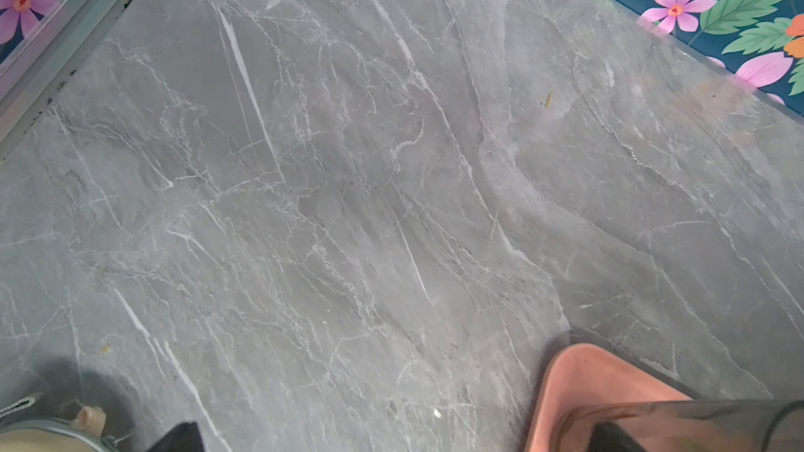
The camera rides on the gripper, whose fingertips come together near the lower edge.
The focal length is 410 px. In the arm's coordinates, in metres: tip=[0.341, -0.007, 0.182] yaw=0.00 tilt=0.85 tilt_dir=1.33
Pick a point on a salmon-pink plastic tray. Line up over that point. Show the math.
Salmon-pink plastic tray: at (590, 376)
Spot straight below the gripper: (330, 399)
Error right in the image ≈ 0.182 m
Error up in the image ≈ 0.012 m
Image right, in the arm's axes = (cos(yaw), sin(yaw)) = (cos(0.00), sin(0.00)) = (1.000, 0.000)
Image up, in the arm's axes = (-sin(yaw), cos(yaw)) = (0.000, 1.000)
Move = error right × image right + error up × image up = 0.182 × (1.000, 0.000) + 0.012 × (0.000, 1.000) = (0.182, 0.012) m
Goal = tip + move = (0.341, -0.007) + (0.182, 0.012) = (0.523, 0.005) m
Length of the move = √(0.182² + 0.012²) = 0.182 m
Lined up to begin with (within 0.02 m)? 0.182 ≥ 0.02, so no
